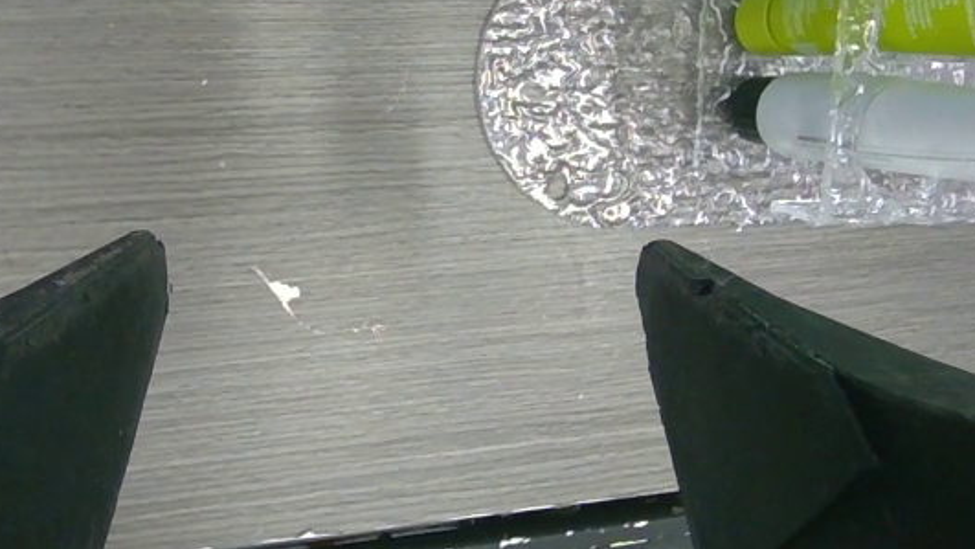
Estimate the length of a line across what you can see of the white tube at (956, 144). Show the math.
True size ≈ 2.6 cm
Edge pixels: (952, 180), (963, 87)
Size in the image = √((963 − 952)² + (180 − 87)²) = 94 px
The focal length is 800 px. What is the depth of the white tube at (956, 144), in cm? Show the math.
Depth = focal length × true size / size in the image = 800 × 2.6 / 94 = 22.1 cm
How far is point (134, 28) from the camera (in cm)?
27.8
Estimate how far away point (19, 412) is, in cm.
9.3
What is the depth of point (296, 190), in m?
0.295
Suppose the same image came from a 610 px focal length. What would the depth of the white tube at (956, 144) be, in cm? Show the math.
Depth = focal length × true size / size in the image = 610 × 2.6 / 94 = 16.9 cm
